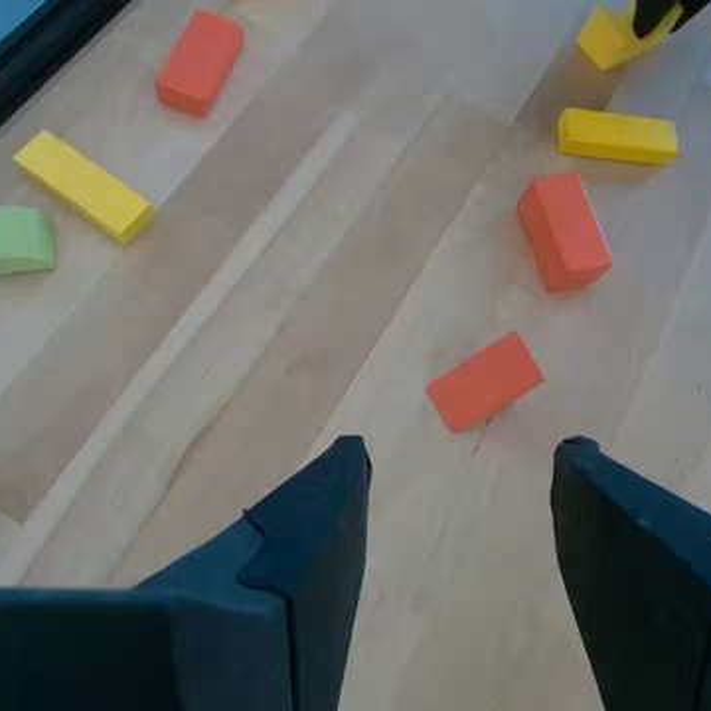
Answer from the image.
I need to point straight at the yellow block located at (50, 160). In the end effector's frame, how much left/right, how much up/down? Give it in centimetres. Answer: 19.4 centimetres to the left, 4.1 centimetres up
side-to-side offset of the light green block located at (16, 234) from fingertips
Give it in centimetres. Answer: 20.1 centimetres to the left
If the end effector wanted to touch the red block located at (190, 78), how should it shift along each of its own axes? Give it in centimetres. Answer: 13.0 centimetres to the left, 8.4 centimetres up, 30.3 centimetres forward
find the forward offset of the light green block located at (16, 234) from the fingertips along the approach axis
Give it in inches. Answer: 8.8 inches
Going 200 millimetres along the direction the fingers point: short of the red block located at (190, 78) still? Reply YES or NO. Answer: YES
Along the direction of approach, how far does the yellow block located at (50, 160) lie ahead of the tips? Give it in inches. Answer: 10.0 inches
